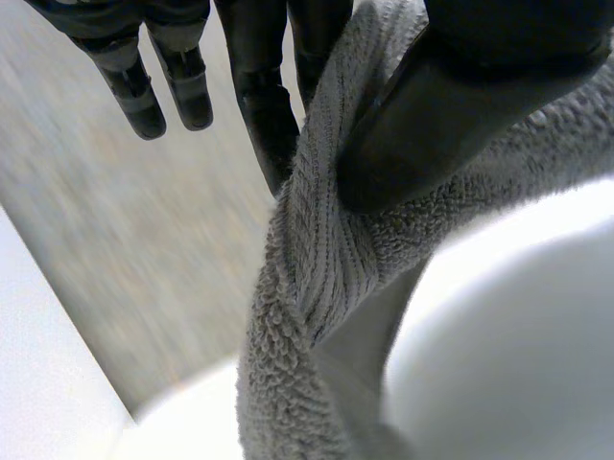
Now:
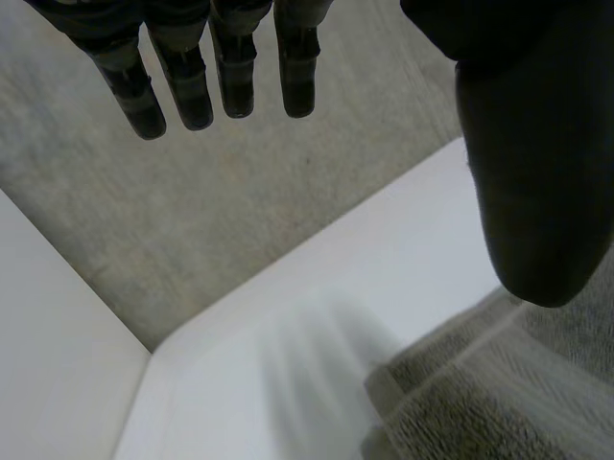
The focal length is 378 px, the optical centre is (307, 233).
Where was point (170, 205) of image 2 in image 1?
[174, 292]
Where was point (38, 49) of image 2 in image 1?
[93, 160]
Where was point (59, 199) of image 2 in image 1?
[83, 277]
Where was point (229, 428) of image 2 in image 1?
out of view
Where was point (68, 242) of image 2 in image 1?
[82, 314]
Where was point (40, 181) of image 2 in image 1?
[70, 261]
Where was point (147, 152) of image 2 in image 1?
[162, 247]
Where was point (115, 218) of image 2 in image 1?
[126, 298]
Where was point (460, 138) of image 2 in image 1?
[429, 261]
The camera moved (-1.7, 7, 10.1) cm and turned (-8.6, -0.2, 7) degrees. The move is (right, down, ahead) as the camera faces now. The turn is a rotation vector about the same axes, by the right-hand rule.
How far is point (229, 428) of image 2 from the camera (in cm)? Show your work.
Same point in image 1: out of view, so can't triangulate
Depth ~ 29.7 cm
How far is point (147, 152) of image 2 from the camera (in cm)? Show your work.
Same point in image 1: (162, 247)
Lens distortion: small
With the camera's turn undone = (162, 247) rotated by (8.6, 0.2, -7) degrees = (163, 208)
Parallax in y = 208 - 152 = 56 px
Pixels from centre = 208 - 233 = -25 px
Depth = (focal length * move down - pixels from centre * move ahead) / parallax = (378 * 7 - (-25) * 10.1) / 56 = (2646 - (-252.5)) / 56 = 2898.5 / 56 = 51.8 cm
